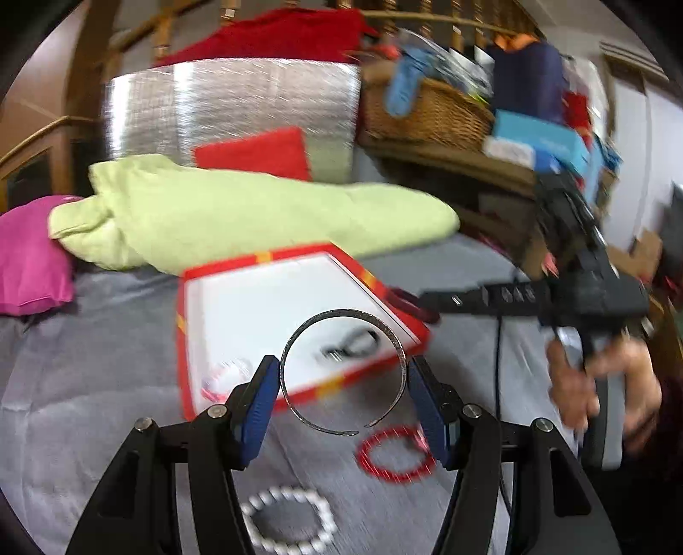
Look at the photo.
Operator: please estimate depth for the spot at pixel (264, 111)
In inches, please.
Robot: 30.5 inches.
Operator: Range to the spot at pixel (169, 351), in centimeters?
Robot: 26.8 centimeters.
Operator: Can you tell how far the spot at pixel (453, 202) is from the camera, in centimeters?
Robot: 100.0 centimeters.
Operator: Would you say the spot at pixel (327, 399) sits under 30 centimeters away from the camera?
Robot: Yes.
